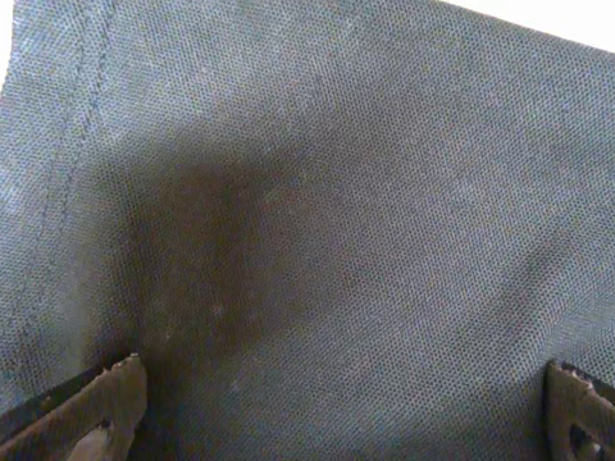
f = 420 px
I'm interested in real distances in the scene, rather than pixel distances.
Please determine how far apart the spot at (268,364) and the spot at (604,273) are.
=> about 8.3 centimeters
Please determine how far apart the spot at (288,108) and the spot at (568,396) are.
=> about 9.1 centimeters
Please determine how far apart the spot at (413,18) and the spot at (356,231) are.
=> about 5.6 centimeters
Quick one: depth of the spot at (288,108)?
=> about 10.6 centimeters
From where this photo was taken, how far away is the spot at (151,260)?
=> about 10.5 centimeters
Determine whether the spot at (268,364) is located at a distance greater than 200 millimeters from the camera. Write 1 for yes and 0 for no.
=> 0
